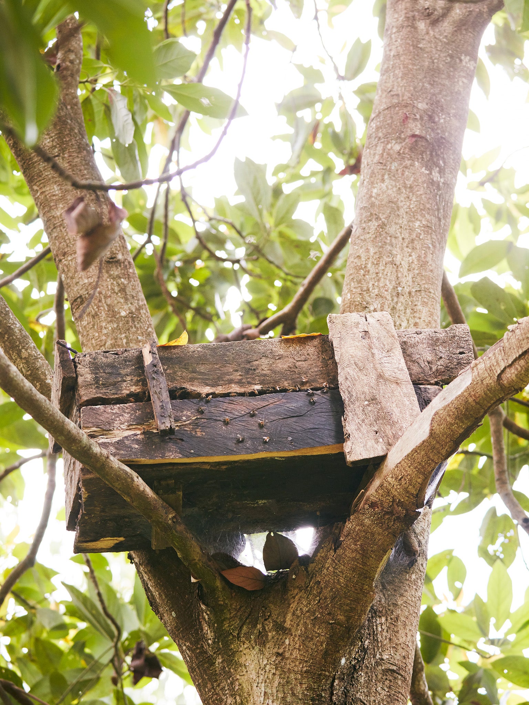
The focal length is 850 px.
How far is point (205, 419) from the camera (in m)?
1.116
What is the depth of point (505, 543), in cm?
207.0
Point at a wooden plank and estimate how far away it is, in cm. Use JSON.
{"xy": [258, 367], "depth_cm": 116.5}
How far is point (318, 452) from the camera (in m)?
1.122
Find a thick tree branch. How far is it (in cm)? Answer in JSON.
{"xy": [302, 290], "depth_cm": 171.8}
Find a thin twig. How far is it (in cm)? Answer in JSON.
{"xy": [109, 618], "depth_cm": 176.3}
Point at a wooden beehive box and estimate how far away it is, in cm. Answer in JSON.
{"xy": [248, 423], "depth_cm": 112.0}
